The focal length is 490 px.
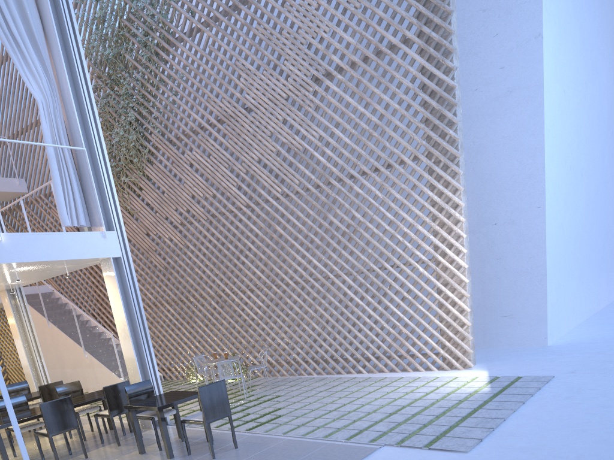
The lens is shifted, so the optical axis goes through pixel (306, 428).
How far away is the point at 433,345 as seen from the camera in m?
4.16

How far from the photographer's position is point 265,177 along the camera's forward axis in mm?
4511

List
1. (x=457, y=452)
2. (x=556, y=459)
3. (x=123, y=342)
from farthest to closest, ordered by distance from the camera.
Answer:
1. (x=123, y=342)
2. (x=457, y=452)
3. (x=556, y=459)

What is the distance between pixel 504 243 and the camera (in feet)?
14.9

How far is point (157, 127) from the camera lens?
5046mm

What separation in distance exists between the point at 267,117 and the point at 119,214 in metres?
1.85

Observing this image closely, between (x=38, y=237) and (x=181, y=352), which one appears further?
(x=181, y=352)

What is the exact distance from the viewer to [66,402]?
305 centimetres

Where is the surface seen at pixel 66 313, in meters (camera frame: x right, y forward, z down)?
(-3.15, 6.46, -1.50)

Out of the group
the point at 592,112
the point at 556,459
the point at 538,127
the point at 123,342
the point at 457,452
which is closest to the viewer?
the point at 556,459

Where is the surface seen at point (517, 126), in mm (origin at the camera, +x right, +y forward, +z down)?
(1791, 4204, -2577)

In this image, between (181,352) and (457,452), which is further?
(181,352)

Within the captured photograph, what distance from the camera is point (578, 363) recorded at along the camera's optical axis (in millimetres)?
3719

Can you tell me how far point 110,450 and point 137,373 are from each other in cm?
61

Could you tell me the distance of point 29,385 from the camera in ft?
15.8

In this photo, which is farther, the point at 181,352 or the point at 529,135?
the point at 181,352

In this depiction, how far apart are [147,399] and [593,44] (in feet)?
19.8

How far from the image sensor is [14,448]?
11.4 feet

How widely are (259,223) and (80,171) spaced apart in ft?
5.91

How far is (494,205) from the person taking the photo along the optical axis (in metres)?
4.50

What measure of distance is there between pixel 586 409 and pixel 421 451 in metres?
0.99

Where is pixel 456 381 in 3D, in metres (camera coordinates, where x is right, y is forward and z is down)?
(1.11, 3.69, -0.35)

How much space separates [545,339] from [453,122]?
205 cm
